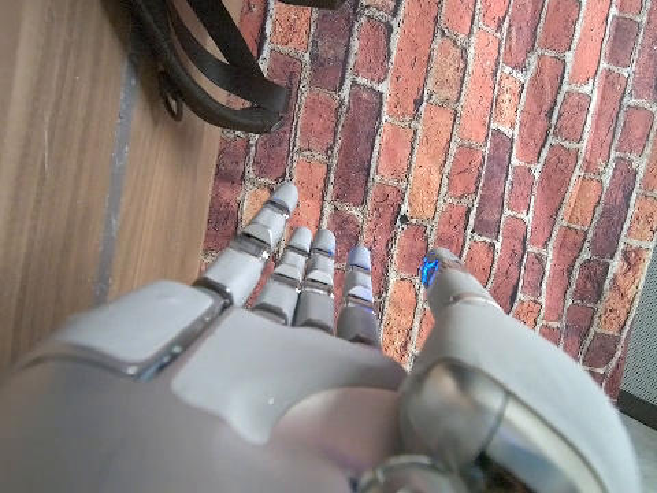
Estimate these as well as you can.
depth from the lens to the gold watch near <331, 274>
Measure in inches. I can't answer that: there isn't a gold watch in the photo.
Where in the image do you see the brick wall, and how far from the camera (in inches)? <477, 152>, 21.6 inches
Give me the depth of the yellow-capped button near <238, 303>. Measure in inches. I don't see any yellow-capped button in this image.
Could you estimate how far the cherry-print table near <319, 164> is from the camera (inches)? I don't see any cherry-print table in this image.
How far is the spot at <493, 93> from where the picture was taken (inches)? Estimated at 21.5 inches.
